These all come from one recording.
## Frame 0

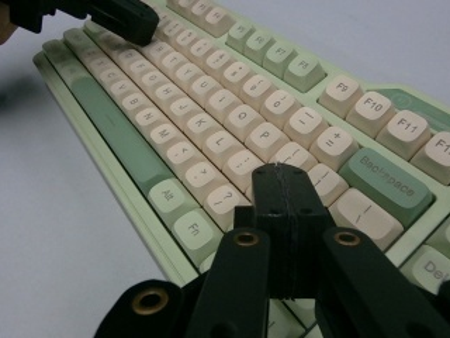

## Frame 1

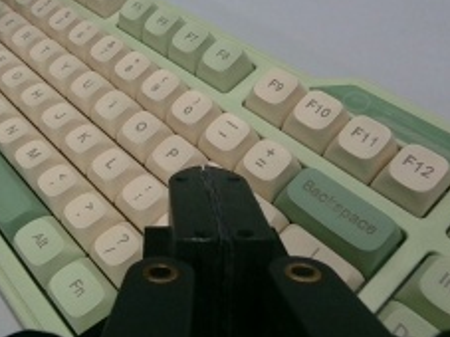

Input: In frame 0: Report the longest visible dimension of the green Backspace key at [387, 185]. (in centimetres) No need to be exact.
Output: 4
